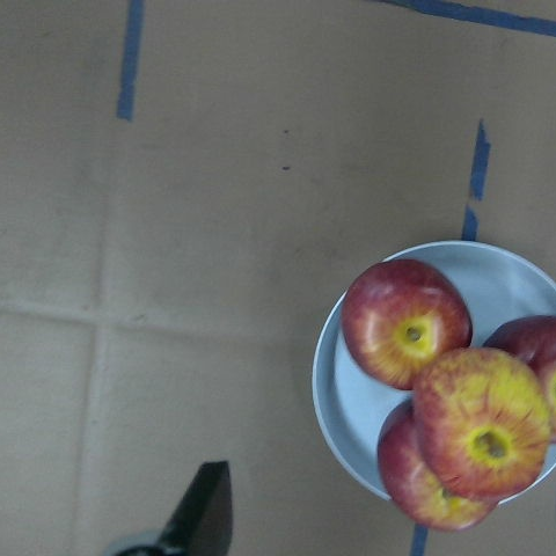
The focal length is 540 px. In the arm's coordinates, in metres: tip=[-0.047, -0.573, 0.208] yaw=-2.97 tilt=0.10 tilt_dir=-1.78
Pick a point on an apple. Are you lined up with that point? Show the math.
Apple: at (404, 313)
Spot straight below the gripper: (365, 375)
Gap right in the image ≈ 0.022 m
Gap up in the image ≈ 0.035 m
Image right, in the arm's axes = (cos(yaw), sin(yaw)) = (cos(-2.97), sin(-2.97)) = (-0.985, -0.171)
Image up, in the arm's axes = (-sin(yaw), cos(yaw)) = (0.171, -0.985)
Move = gap right · image right + gap up · image up = 0.022 · (-0.985, -0.171) + 0.035 · (0.171, -0.985) = (-0.016, -0.038) m
Target = tip + move = (-0.047, -0.573) + (-0.016, -0.038) = (-0.063, -0.611) m
Distance to move = √((-0.016)² + (-0.038)²) = 0.041 m
Lined up (within 0.02 m)? 0.041 ≥ 0.02, so no
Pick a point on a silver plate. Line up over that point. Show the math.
Silver plate: at (503, 289)
Spot straight below the gripper: (365, 375)
Gap right in the image ≈ 0.097 m
Gap up in the image ≈ 0.044 m
Image right, in the arm's axes = (cos(yaw), sin(yaw)) = (cos(-2.97), sin(-2.97)) = (-0.985, -0.171)
Image up, in the arm's axes = (-sin(yaw), cos(yaw)) = (0.171, -0.985)
Move = gap right · image right + gap up · image up = 0.097 · (-0.985, -0.171) + 0.044 · (0.171, -0.985) = (-0.088, -0.060) m
Target = tip + move = (-0.047, -0.573) + (-0.088, -0.060) = (-0.135, -0.633) m
Distance to move = √((-0.088)² + (-0.060)²) = 0.107 m
Lined up before moving (within 0.02 m)? 0.107 ≥ 0.02, so no
